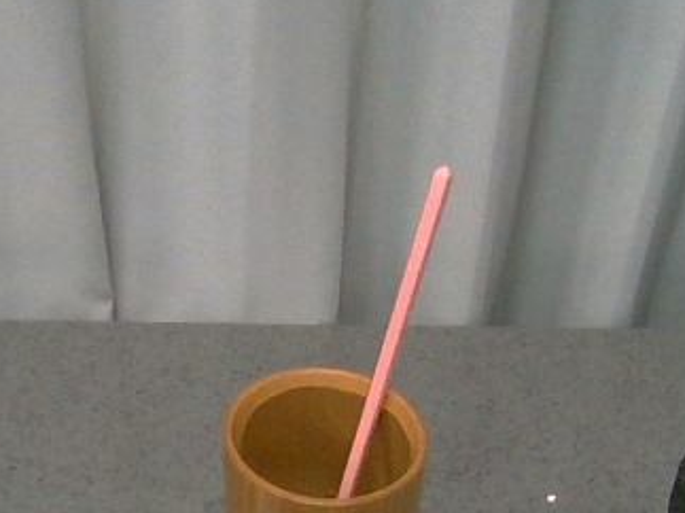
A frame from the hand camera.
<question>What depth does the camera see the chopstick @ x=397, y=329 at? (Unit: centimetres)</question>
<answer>Approximately 35.2 centimetres.</answer>
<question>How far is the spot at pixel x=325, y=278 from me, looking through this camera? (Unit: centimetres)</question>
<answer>I'd say 63.4 centimetres.</answer>
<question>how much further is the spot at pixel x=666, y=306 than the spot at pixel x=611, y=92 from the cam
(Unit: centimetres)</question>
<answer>12.3 centimetres, approximately.</answer>
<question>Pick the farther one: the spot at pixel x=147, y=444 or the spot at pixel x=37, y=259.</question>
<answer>The spot at pixel x=37, y=259 is the more distant one.</answer>
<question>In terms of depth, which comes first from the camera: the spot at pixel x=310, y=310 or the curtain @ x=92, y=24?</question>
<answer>The curtain @ x=92, y=24 is in front.</answer>
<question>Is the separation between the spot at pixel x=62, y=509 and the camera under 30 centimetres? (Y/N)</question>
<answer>N.</answer>
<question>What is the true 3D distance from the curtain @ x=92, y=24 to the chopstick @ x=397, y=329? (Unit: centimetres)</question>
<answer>They're about 32.2 centimetres apart.</answer>
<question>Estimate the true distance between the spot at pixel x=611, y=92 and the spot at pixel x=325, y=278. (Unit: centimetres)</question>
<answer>approx 23.7 centimetres</answer>
